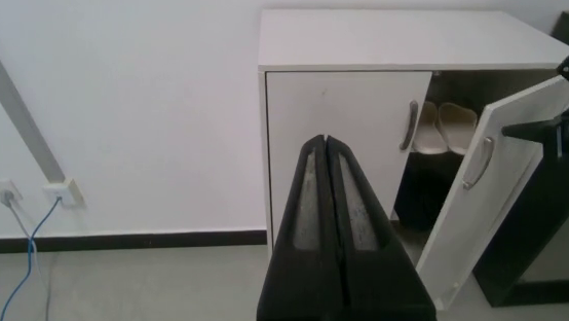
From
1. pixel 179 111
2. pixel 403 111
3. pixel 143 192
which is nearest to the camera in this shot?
pixel 403 111

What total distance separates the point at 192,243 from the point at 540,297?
1.182 meters

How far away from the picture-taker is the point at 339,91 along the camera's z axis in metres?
0.520

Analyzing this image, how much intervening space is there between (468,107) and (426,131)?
0.719 feet

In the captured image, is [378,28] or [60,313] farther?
[60,313]

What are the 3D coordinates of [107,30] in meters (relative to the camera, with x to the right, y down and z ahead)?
(-0.382, -0.281, 0.736)

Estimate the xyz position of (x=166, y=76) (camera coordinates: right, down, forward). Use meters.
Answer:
(-0.278, -0.199, 0.807)

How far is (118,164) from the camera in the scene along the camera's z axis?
97.1cm

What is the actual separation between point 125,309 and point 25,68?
2.411 feet

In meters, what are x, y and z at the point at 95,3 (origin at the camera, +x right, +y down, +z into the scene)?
(-0.390, -0.323, 0.703)

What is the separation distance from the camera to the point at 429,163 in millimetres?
968

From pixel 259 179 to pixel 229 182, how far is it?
9.4cm

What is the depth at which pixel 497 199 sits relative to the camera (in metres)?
0.679

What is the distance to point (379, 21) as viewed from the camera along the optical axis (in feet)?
2.151

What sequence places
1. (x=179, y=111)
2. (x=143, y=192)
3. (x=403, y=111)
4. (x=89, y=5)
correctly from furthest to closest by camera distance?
(x=143, y=192) → (x=179, y=111) → (x=89, y=5) → (x=403, y=111)

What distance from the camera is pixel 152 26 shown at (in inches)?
28.86

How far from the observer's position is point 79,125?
0.882 meters

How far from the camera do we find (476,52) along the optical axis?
0.530 metres

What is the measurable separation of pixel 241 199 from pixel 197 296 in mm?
342

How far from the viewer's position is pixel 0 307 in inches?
42.04

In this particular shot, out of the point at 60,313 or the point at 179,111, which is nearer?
the point at 179,111

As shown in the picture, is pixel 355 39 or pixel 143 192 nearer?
pixel 355 39

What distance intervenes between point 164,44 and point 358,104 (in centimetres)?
47.6
